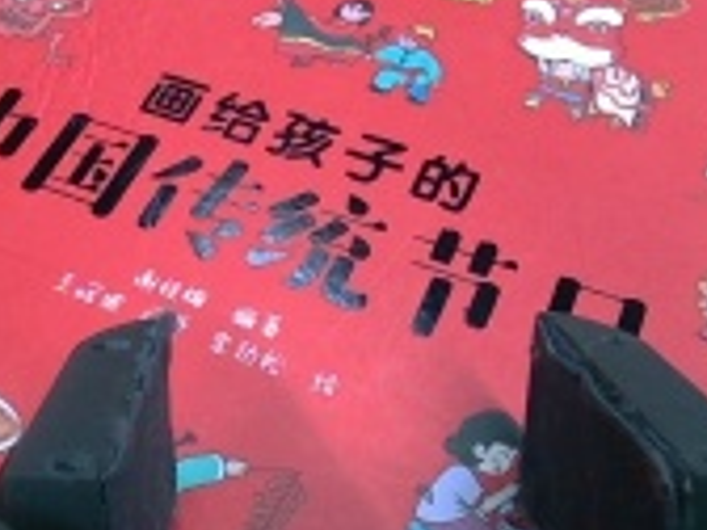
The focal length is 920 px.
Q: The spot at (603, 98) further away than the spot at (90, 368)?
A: yes
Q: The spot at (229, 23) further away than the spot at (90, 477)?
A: yes
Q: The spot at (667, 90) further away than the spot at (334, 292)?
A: yes
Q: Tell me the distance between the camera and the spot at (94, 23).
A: 0.157 m
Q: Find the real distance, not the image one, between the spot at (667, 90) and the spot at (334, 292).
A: 0.064 m
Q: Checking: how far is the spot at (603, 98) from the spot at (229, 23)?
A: 0.062 m
